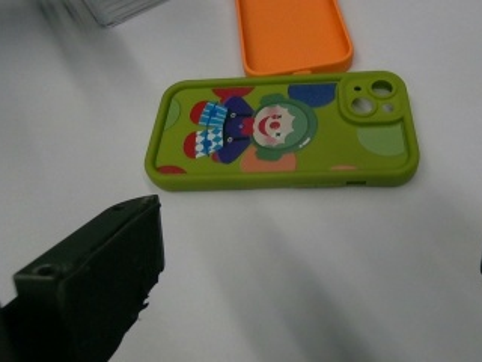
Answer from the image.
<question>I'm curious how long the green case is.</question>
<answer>5.9 inches</answer>
